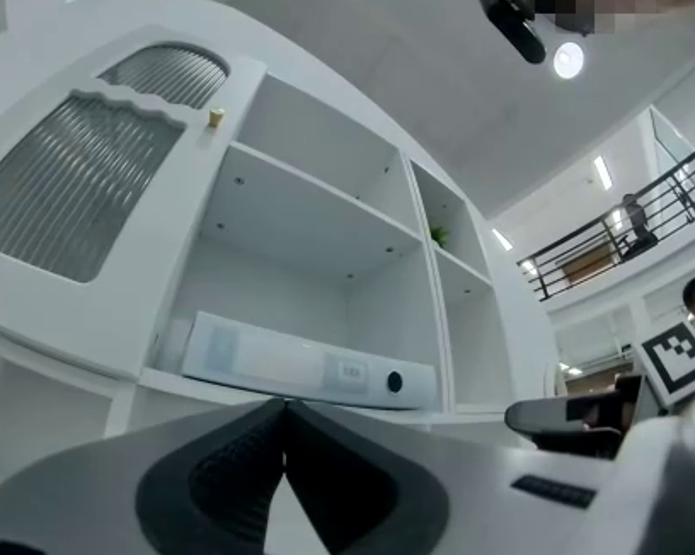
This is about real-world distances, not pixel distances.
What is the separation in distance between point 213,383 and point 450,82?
3493 mm

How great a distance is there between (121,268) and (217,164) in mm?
168

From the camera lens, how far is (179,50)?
314 mm

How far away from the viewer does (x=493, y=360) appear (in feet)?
1.902

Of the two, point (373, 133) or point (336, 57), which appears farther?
point (336, 57)

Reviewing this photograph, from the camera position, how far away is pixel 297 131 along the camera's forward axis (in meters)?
0.574

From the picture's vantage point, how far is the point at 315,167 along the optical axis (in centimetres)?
66.7

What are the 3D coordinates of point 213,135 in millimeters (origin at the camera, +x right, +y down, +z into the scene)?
(-161, -185, 271)

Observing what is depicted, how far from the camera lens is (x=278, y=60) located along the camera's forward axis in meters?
1.097

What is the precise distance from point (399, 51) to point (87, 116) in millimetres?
3378

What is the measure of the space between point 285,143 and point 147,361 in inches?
23.72

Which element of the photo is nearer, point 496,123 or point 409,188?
point 409,188

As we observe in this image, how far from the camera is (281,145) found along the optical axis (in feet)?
1.967

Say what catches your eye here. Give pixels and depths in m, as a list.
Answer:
- case [293,361]: 0.228 m

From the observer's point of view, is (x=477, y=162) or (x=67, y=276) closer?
(x=67, y=276)

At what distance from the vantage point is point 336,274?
0.596 m

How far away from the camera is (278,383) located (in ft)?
0.690

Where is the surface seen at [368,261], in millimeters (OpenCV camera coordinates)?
(45, -34, 551)
